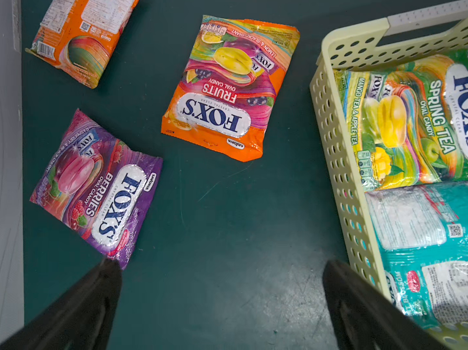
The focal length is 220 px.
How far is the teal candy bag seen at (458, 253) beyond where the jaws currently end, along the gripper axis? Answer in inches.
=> Still 3 in.
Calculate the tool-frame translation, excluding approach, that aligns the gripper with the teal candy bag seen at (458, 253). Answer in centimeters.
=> You'd move 22 cm right and 8 cm down.
